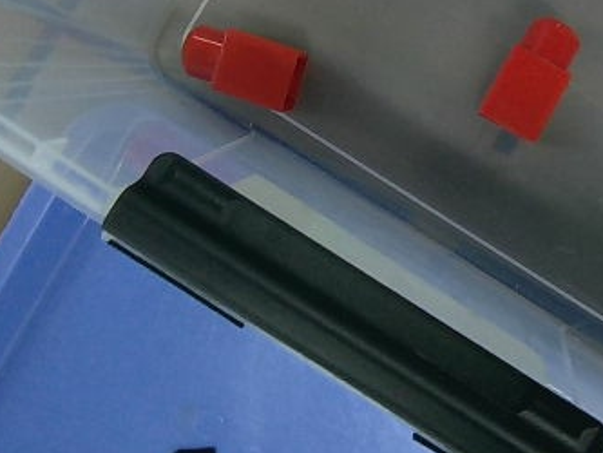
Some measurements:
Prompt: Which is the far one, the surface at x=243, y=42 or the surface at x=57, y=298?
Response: The surface at x=57, y=298.

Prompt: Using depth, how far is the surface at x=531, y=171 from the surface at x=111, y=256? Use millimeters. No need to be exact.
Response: 227 millimetres.

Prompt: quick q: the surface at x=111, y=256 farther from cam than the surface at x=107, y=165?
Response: Yes.

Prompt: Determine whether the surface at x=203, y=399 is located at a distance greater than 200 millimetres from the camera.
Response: Yes.

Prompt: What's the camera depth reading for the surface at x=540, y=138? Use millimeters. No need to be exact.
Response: 420 millimetres.

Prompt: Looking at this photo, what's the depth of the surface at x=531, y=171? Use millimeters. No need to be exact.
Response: 423 millimetres.

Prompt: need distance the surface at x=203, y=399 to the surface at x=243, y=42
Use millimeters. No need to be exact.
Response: 193 millimetres.

